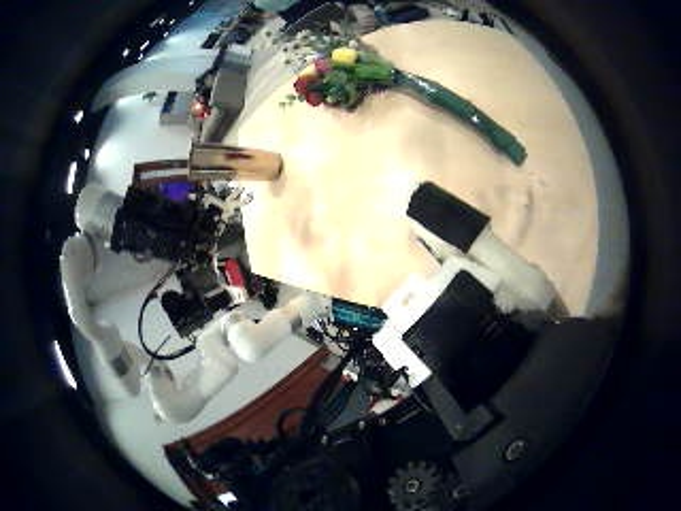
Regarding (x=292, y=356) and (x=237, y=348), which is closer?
(x=237, y=348)

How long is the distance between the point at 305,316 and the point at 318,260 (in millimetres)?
177

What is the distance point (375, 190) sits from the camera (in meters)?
0.325

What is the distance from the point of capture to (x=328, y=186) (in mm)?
392

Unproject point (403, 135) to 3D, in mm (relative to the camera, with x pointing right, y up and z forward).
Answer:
(135, 231, 261)

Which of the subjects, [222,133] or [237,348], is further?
[222,133]

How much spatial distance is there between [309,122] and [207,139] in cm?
328.1

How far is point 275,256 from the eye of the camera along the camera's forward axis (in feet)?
1.974

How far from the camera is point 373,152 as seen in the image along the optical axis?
30.6cm

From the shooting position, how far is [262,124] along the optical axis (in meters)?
0.499

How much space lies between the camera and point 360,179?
0.338 m

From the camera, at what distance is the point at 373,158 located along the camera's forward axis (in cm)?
31.0

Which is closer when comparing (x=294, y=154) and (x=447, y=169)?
(x=447, y=169)

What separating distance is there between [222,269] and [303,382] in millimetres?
1513

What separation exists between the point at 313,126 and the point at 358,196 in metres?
0.251

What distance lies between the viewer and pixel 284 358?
1.474m

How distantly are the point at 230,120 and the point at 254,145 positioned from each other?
2727mm

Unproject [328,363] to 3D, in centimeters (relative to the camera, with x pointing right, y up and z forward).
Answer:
(-7.3, -123.5, 156.5)

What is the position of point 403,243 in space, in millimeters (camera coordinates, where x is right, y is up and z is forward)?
(139, 16, 315)

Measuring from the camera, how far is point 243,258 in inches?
84.94

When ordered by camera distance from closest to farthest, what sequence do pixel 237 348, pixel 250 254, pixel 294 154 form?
pixel 237 348 → pixel 294 154 → pixel 250 254

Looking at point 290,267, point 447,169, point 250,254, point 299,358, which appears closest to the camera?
point 447,169

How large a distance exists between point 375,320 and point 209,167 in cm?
62.6
